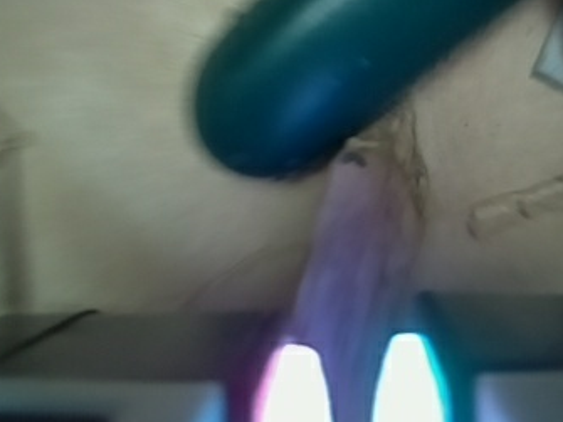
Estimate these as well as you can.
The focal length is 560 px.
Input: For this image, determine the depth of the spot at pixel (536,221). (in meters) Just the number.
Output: 0.091
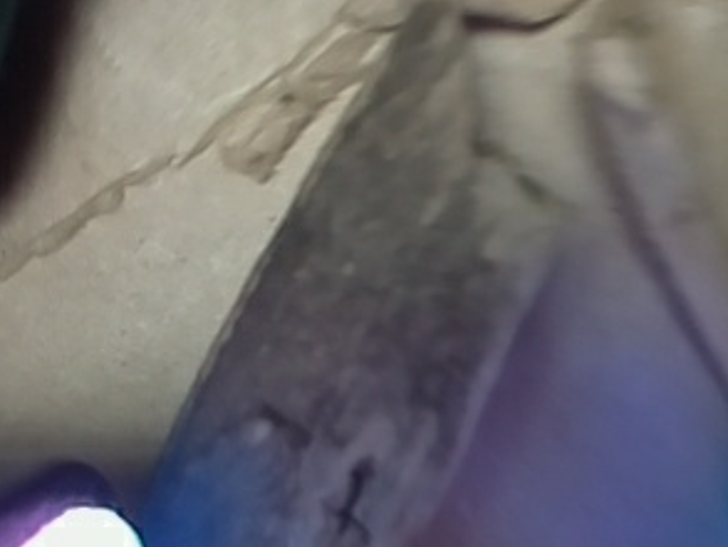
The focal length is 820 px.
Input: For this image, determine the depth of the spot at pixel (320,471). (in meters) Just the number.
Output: 0.071
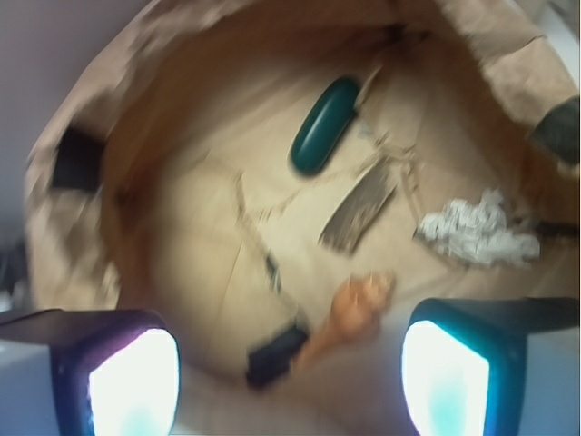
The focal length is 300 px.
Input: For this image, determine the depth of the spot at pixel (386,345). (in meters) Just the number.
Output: 0.187
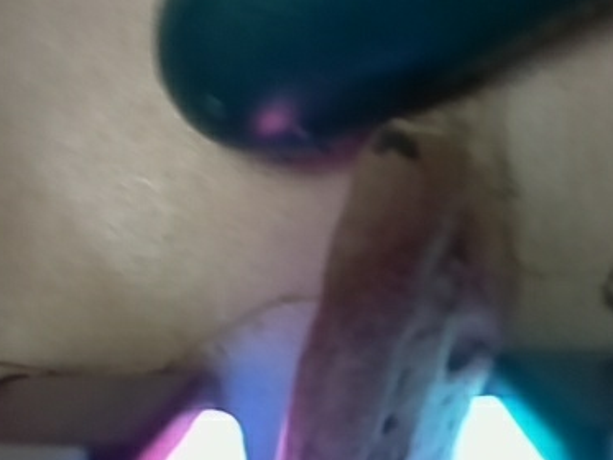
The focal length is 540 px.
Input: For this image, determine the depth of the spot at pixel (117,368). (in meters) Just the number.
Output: 0.064
